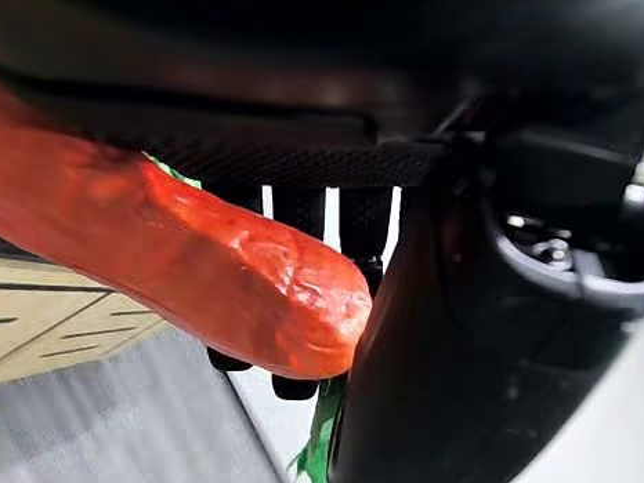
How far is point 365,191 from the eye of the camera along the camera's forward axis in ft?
0.37

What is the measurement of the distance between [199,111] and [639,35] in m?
0.06

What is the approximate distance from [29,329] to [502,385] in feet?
2.66

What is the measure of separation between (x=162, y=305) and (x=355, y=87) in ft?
0.19

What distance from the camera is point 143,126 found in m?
0.07

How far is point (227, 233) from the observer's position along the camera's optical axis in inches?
3.56

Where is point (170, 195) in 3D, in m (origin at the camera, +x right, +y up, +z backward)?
(-0.030, 0.009, -0.088)

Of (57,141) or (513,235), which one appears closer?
(513,235)

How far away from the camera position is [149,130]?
7.0 cm

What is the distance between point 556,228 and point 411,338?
0.03 metres

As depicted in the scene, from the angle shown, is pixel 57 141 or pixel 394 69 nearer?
pixel 394 69

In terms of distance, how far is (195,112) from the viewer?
2.55 inches

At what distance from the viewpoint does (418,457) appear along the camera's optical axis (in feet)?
0.23

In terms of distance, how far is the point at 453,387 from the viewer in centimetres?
6.2

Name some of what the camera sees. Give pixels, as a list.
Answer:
- carrot [140,240]

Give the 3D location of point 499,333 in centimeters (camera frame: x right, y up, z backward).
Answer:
(2.5, -1.3, -5.7)

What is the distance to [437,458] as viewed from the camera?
6.7 cm

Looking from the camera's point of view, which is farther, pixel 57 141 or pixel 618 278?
pixel 57 141
